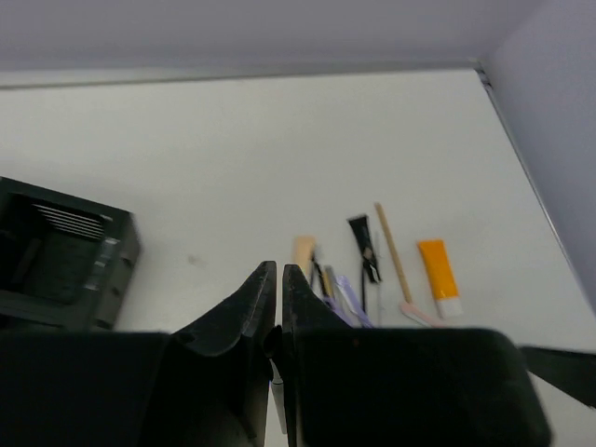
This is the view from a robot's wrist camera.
[request] Depth estimate for the orange tube at (436, 264), please. Measure in inches. Reply in plain English.
[reply] Its depth is about 21.6 inches.
[request] Do you think the spot at pixel (525, 30) or the spot at pixel (93, 153) is closer to the camera? Reply in plain English.
[reply] The spot at pixel (93, 153).
[request] Which sits in front relative to the camera, the spot at pixel (521, 99) or the spot at pixel (61, 181)? Reply in plain English.
[reply] The spot at pixel (61, 181).
